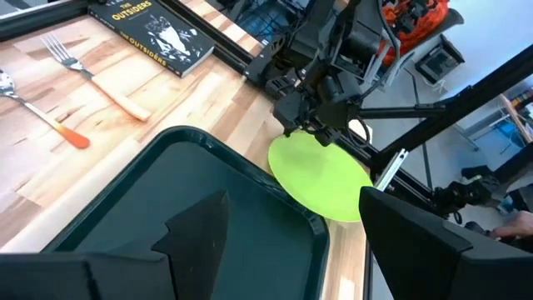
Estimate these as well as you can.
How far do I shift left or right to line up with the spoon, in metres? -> left by 0.280 meters
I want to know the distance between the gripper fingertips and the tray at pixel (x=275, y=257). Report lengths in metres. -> 0.364 meters
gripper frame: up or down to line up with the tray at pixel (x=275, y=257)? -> down
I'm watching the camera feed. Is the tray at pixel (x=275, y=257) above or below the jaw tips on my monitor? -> below
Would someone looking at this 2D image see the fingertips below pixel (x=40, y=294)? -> no
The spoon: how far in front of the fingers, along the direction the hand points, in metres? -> 0.265 meters
